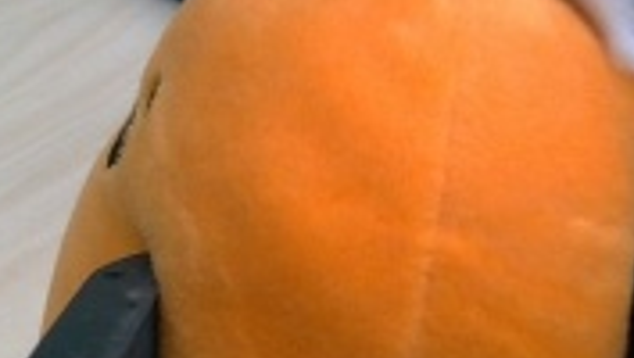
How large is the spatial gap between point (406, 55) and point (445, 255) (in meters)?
0.021

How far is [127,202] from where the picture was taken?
0.310ft

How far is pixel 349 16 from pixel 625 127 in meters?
0.032

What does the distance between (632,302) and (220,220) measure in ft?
0.152

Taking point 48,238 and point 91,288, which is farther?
point 48,238

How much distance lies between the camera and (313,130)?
0.080m

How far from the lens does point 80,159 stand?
274 millimetres

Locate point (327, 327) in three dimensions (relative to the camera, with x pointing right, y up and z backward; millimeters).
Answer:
(1, -15, -75)

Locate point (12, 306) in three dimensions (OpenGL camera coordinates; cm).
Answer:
(-8.6, -3.6, -21.6)

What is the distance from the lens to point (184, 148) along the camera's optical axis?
86mm

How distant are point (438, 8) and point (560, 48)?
1.3 cm

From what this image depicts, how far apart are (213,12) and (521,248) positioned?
0.043m

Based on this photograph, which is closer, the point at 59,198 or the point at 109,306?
the point at 109,306

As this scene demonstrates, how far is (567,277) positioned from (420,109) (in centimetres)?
2.2

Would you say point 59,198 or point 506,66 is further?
point 59,198

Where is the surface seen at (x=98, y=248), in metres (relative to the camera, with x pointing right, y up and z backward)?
(-0.028, -0.009, -0.099)

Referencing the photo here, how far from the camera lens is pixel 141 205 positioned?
0.296 feet

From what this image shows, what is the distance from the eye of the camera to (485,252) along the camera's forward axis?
7.6 cm

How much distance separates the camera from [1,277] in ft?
0.737

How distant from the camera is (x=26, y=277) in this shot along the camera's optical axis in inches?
8.88

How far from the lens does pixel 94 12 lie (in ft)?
1.199
